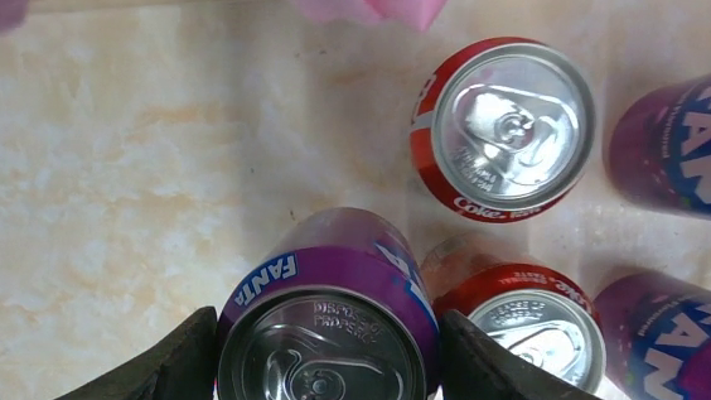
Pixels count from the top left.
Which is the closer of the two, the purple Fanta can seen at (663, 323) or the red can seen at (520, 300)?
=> The red can
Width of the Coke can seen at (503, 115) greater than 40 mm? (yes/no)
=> Yes
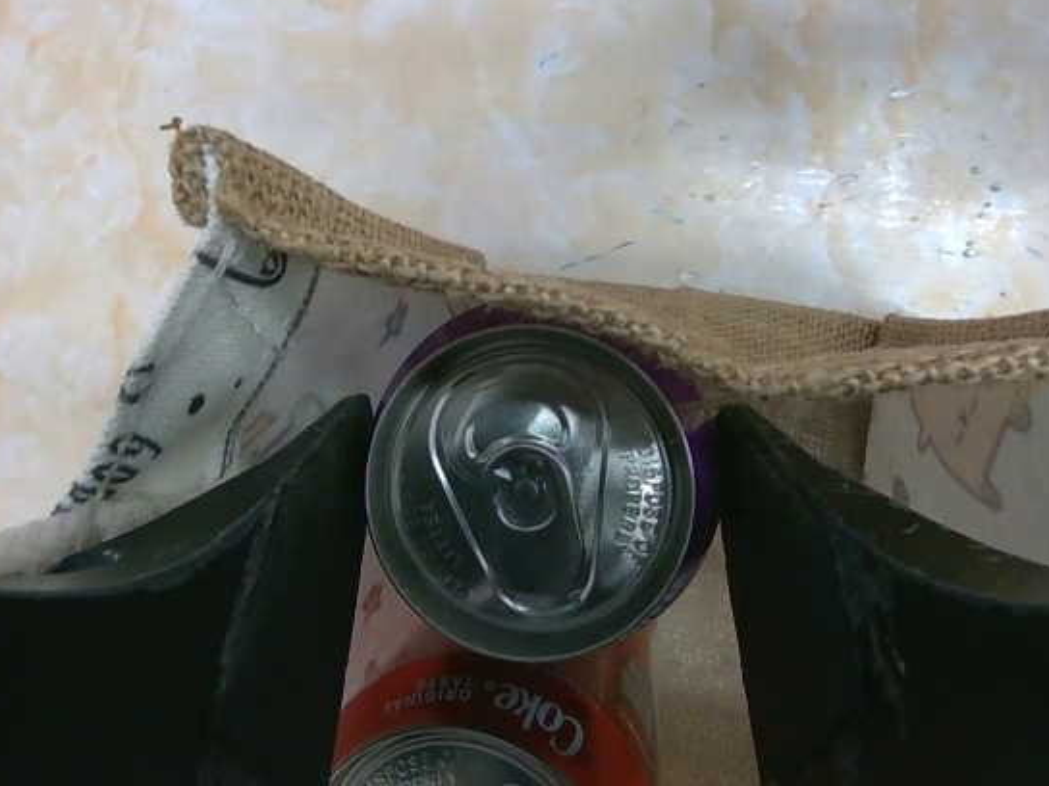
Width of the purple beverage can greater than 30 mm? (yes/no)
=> Yes
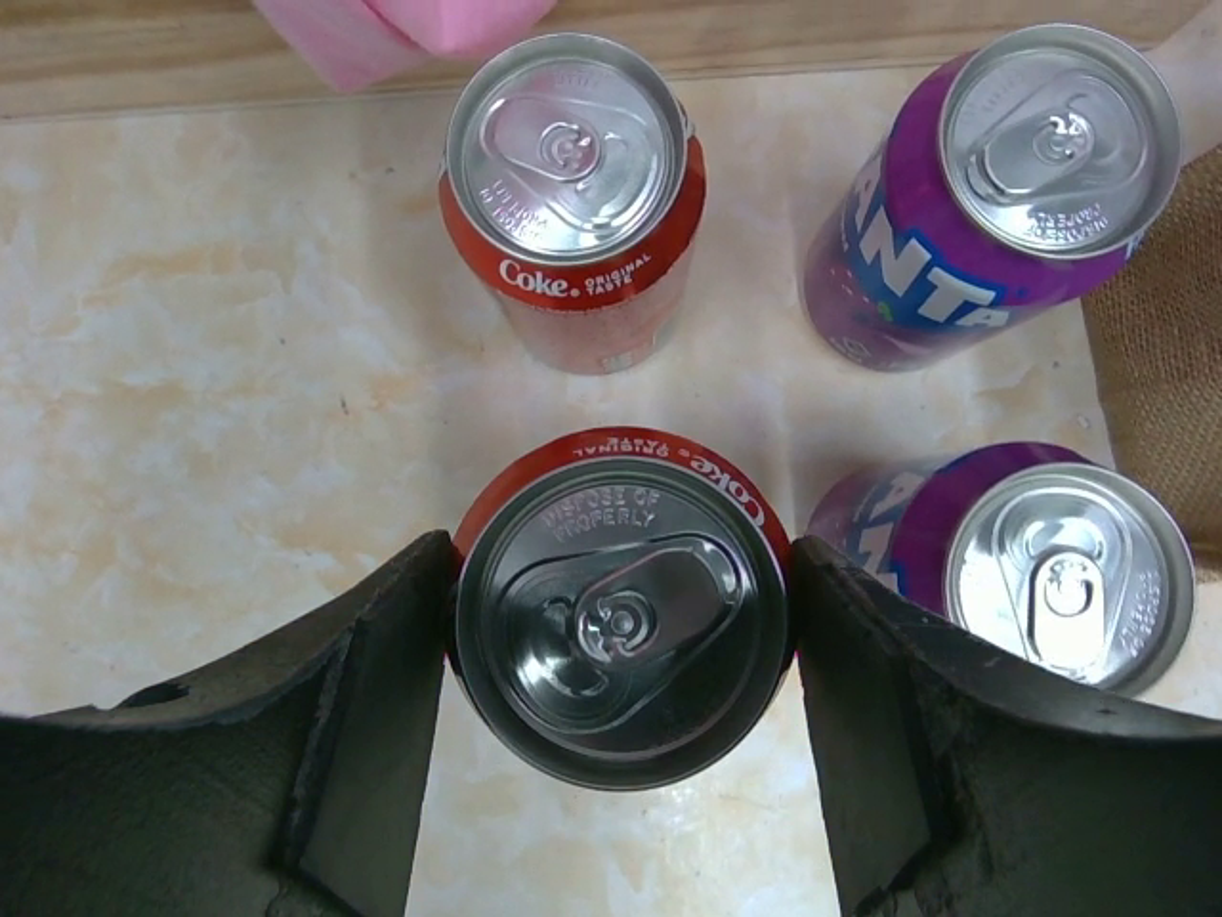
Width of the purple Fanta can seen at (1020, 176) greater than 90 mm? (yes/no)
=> No
